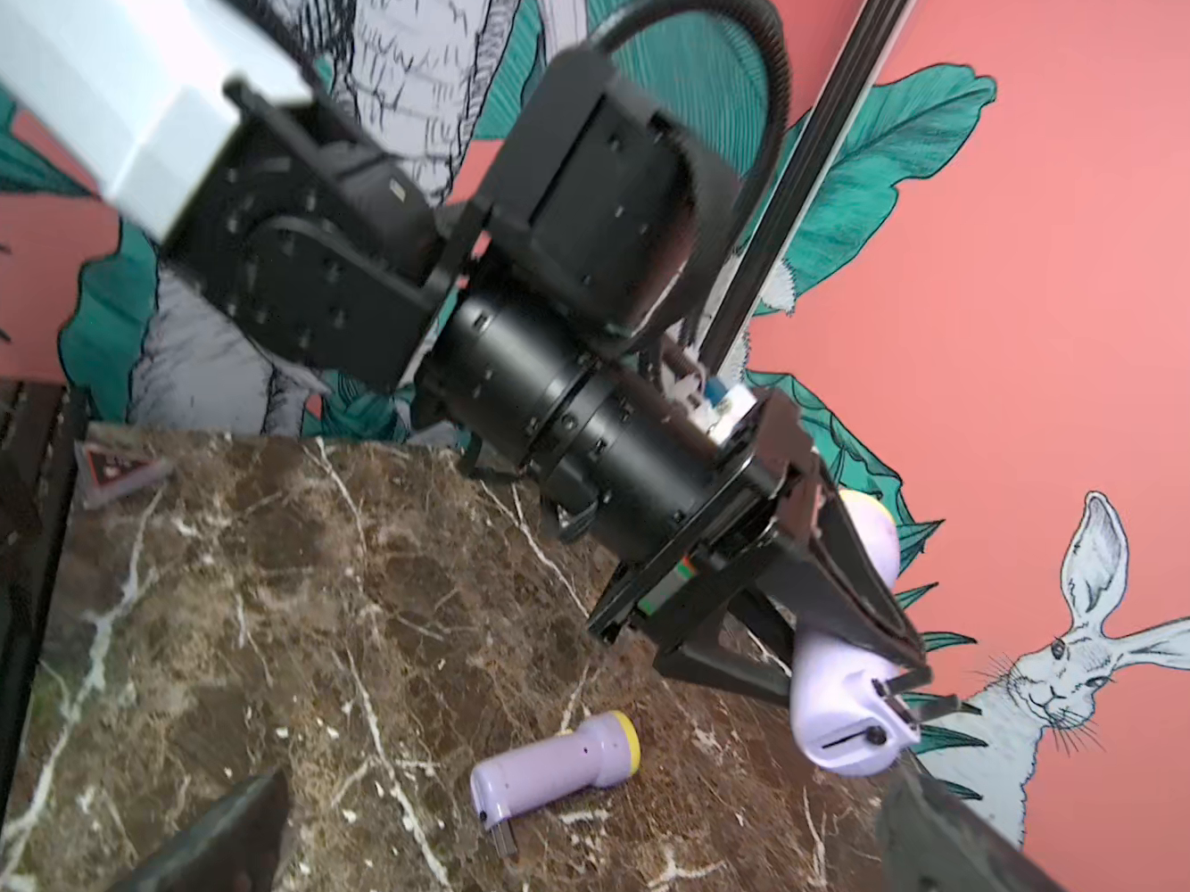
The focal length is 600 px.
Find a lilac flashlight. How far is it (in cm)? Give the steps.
Location: (526, 777)
Edges: (479, 819), (630, 720)
Size in the image = sqrt((630 - 479)**2 + (819 - 720)**2) = 181 px
Physical size ~ 12.2 cm
Depth = focal length * physical size / size in the image = 600 * 12.2 / 181 = 40.4 cm
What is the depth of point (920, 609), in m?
0.65
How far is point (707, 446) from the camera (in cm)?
21.4
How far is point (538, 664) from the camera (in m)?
0.52
